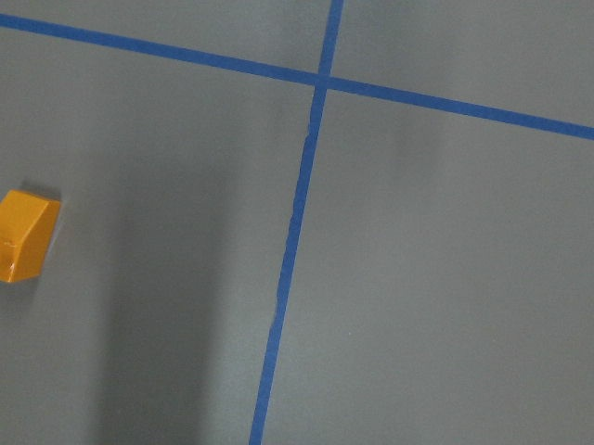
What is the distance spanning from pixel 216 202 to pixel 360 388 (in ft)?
0.640

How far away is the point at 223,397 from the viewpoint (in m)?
0.354

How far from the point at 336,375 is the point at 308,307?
0.062 metres

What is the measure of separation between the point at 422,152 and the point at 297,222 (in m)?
0.118

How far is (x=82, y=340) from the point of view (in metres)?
0.348

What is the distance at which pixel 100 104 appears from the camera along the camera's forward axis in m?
0.342

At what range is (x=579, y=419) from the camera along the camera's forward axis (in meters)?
0.365

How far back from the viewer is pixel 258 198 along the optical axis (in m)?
0.349

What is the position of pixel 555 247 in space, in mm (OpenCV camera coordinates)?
(216, 22, 359)

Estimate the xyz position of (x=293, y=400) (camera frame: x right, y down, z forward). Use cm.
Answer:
(-0.4, 14.9, 35.6)

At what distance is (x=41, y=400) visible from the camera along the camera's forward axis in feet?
1.144

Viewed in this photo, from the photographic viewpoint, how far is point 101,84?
1.119 ft

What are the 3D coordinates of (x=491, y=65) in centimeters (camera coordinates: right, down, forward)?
(15.8, -12.8, 35.2)

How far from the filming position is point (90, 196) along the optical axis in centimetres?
34.4

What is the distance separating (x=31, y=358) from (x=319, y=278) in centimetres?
24.3

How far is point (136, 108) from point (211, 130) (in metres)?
0.061

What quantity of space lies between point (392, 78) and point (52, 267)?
1.032 feet

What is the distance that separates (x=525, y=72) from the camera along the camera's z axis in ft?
1.158
